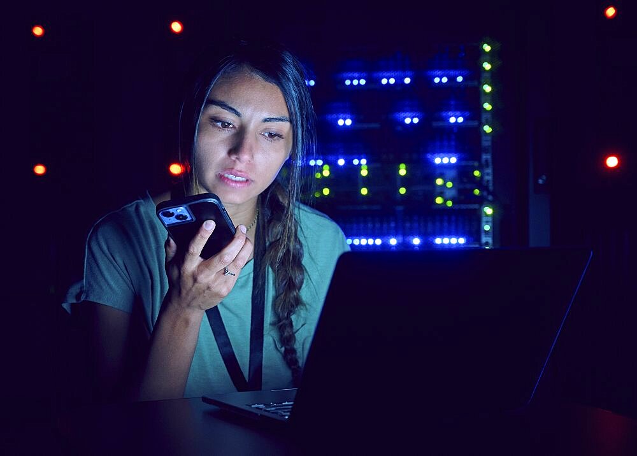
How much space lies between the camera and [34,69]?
2500 millimetres

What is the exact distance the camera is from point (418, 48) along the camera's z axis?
102 inches

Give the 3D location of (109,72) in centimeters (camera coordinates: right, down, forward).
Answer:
(-91, -68, 253)

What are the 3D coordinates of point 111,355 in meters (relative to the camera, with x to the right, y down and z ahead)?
(-0.47, 0.29, 1.31)

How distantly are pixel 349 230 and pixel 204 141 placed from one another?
132 cm

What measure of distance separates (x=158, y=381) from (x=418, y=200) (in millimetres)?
1693

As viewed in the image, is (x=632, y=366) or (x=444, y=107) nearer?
(x=632, y=366)

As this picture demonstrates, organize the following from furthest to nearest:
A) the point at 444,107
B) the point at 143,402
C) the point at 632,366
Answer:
the point at 444,107
the point at 632,366
the point at 143,402

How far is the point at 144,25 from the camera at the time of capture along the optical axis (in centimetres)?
255

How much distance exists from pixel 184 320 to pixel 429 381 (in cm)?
59

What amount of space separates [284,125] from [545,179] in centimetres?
144

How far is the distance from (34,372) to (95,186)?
0.81 metres

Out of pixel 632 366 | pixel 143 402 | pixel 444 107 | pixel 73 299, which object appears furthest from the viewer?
pixel 444 107

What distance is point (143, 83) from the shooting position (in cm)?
254

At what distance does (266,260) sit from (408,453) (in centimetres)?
86

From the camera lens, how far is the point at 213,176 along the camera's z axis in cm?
140

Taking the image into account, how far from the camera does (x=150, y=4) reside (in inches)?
101

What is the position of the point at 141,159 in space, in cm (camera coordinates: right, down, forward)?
(-77, -30, 254)

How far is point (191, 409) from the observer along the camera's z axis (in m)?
0.88

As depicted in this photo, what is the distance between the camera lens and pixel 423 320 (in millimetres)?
689

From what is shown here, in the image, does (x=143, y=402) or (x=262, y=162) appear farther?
(x=262, y=162)

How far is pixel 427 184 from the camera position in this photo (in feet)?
8.67
